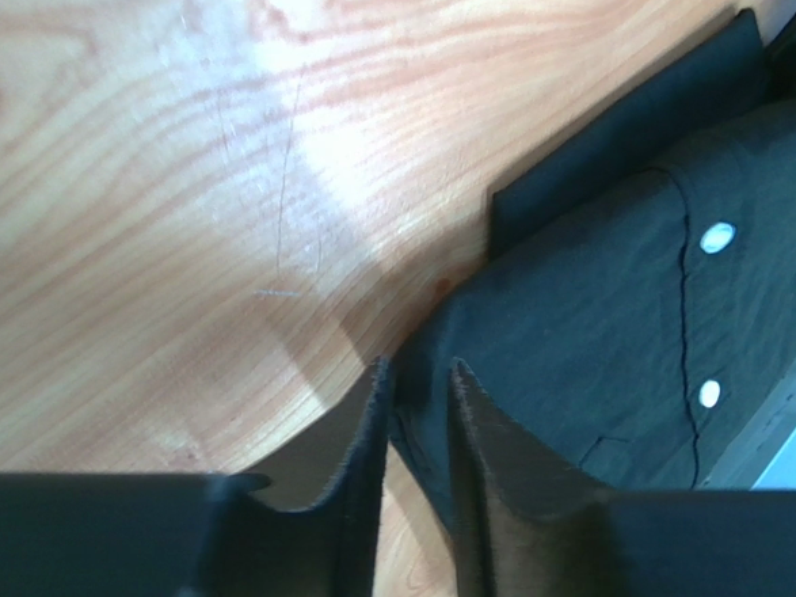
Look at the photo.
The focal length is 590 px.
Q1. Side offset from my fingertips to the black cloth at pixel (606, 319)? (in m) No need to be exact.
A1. 0.07 m right

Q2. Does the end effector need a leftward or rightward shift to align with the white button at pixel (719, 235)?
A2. right

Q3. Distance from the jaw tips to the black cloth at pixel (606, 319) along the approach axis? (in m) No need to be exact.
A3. 0.05 m

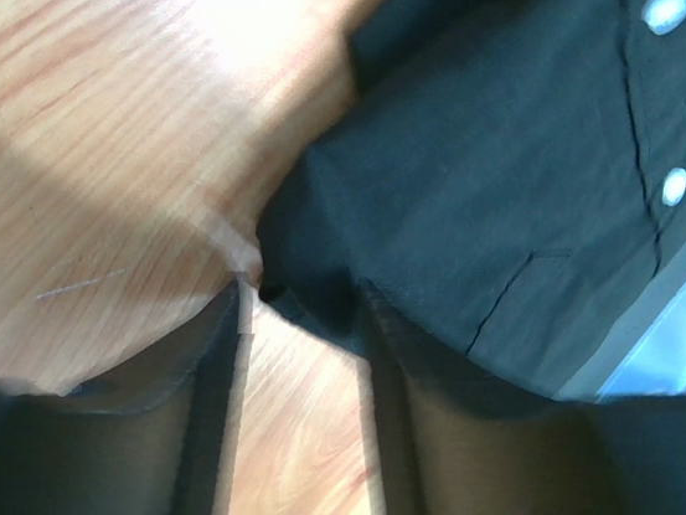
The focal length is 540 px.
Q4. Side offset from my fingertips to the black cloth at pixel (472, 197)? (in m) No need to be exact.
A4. 0.05 m right

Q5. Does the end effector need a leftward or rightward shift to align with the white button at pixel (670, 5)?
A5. right

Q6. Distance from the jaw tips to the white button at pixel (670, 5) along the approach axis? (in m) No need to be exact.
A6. 0.07 m

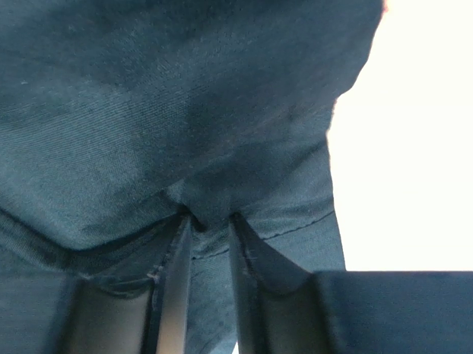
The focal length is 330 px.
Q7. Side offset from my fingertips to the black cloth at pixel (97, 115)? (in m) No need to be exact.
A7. 0.03 m left

